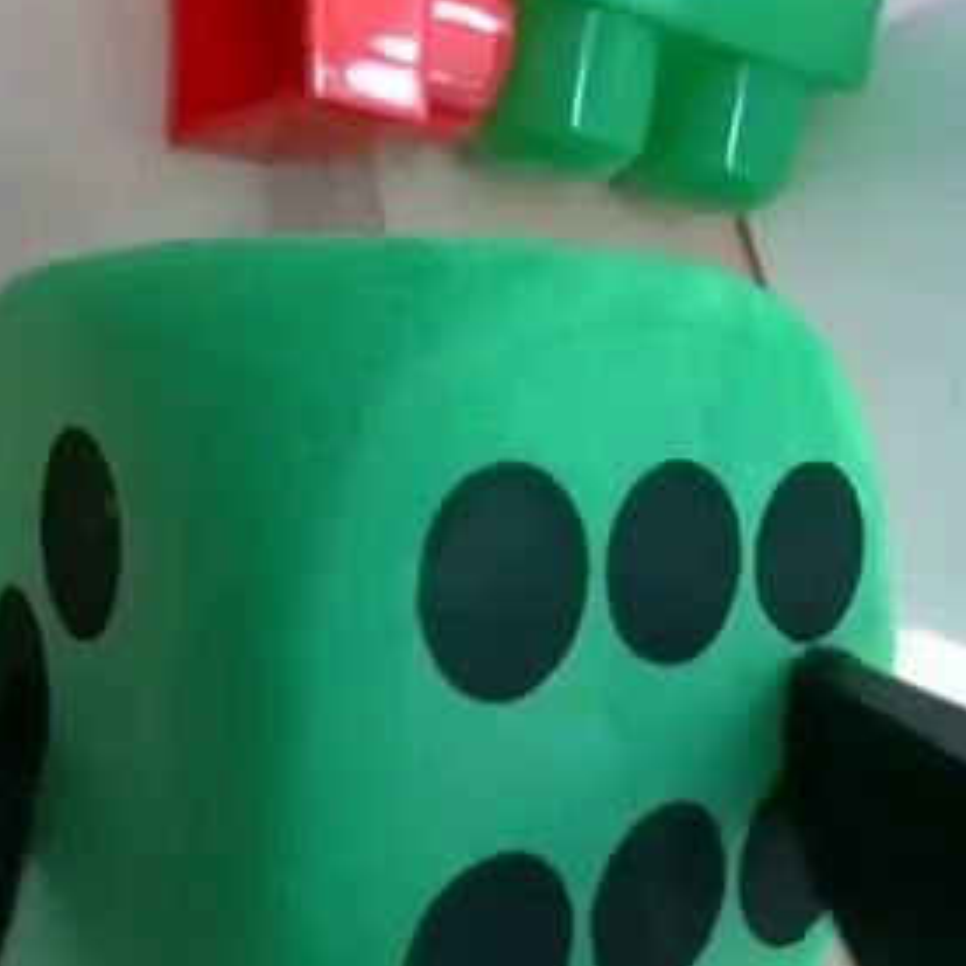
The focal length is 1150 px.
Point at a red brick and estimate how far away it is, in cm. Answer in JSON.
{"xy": [330, 26], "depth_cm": 12.7}
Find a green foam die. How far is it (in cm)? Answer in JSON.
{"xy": [400, 568], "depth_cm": 7.7}
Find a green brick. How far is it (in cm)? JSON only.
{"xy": [680, 26], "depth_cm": 15.4}
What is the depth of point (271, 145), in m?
0.150
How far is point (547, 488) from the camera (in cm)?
8.2
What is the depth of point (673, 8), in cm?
15.2
